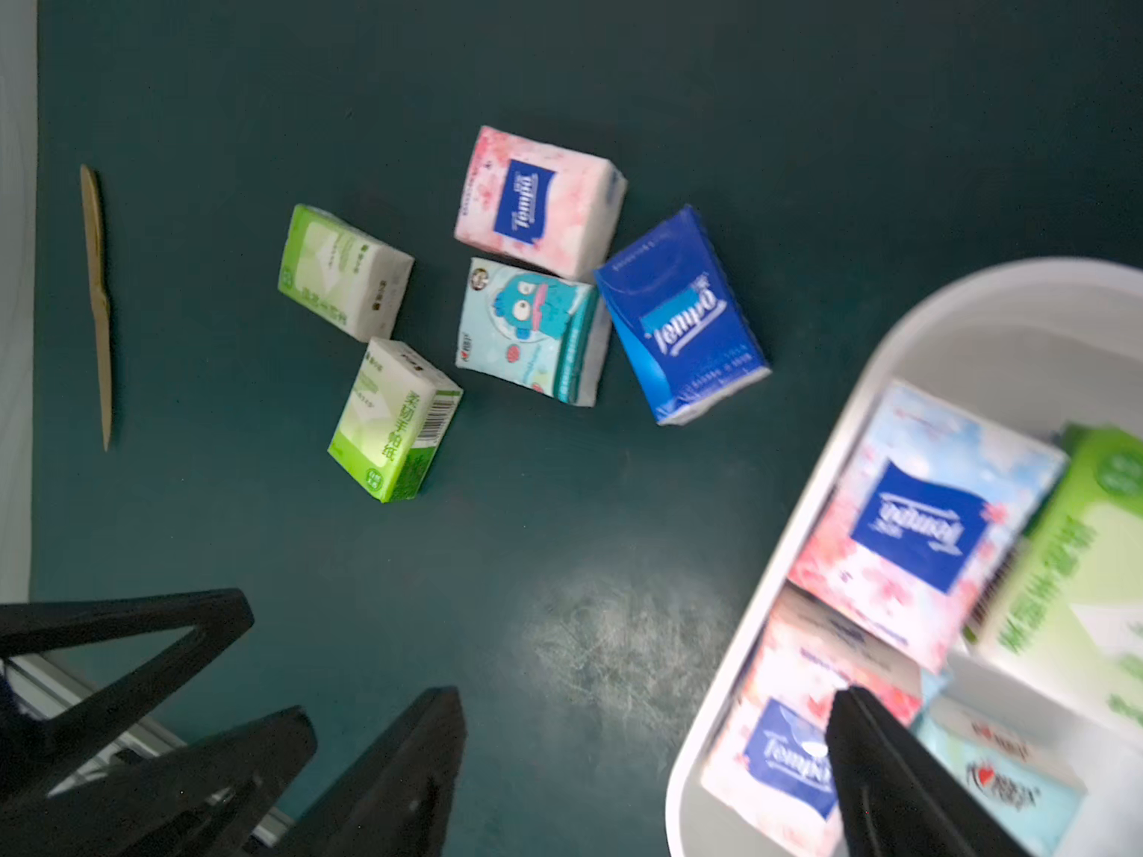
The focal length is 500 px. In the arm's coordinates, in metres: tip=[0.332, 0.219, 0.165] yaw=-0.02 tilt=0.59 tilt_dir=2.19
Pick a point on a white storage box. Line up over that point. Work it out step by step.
White storage box: pixel (1044, 343)
Spot straight below the gripper: (758, 556)
Offset right in the picture ≈ 0.104 m
Offset up in the picture ≈ 0.085 m
Picture right, in the arm's axes = (cos(yaw), sin(yaw)) = (cos(-0.02), sin(-0.02)) = (1.000, -0.020)
Picture up, in the arm's axes = (-sin(yaw), cos(yaw)) = (0.020, 1.000)
Move = offset right × picture right + offset up × picture up = 0.104 × (1.000, -0.020) + 0.085 × (0.020, 1.000) = (0.106, 0.083) m
Target = tip + move = (0.332, 0.219) + (0.106, 0.083) = (0.438, 0.302) m
Distance to move = √(0.106² + 0.083²) = 0.135 m
Lined up before the move (within 0.02 m)? 0.135 ≥ 0.02, so no
